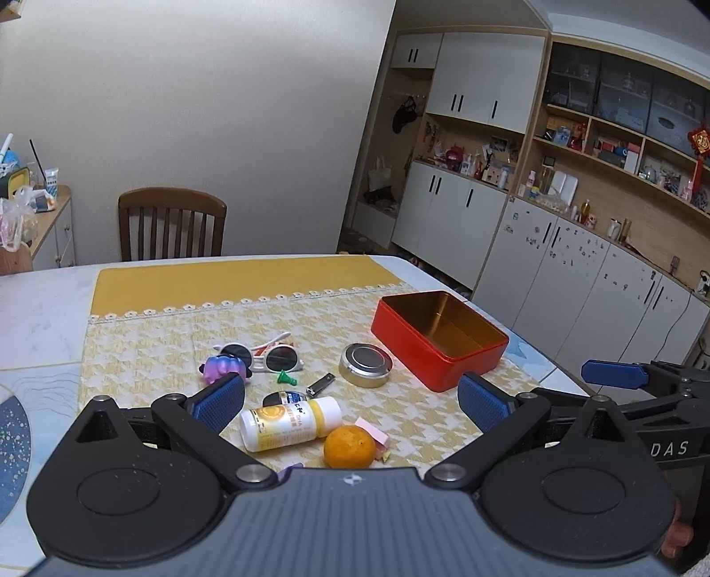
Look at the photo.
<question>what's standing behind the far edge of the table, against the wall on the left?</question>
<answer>it's a brown wooden chair with a slatted back.</answer>
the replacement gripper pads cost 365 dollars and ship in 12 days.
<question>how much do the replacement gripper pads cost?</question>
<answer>they cost 365 dollars.</answer>
<question>Give me the depth of the spot at pixel x=251, y=130.</question>
<answer>~1.185 metres</answer>
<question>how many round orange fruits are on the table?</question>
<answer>there's one.</answer>
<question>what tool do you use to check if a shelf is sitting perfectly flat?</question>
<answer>a spirit level</answer>
<question>How far does the cabinets @ x=577, y=248 lie from the point of view of this shot?</question>
<answer>~1.745 metres</answer>
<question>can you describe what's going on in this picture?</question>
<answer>a black gripper is pointed at a table with a bunch of small items spread on a patterned cloth, like a bottle, sunglasses, a piece of fruit and a red container. behind it there's a plain light wall and a long run of white cupboards with open shelves full of household stuff.</answer>
<question>Tell me the distance from the camera to the round metal tin @ x=365, y=365.</question>
<answer>~0.459 metres</answer>
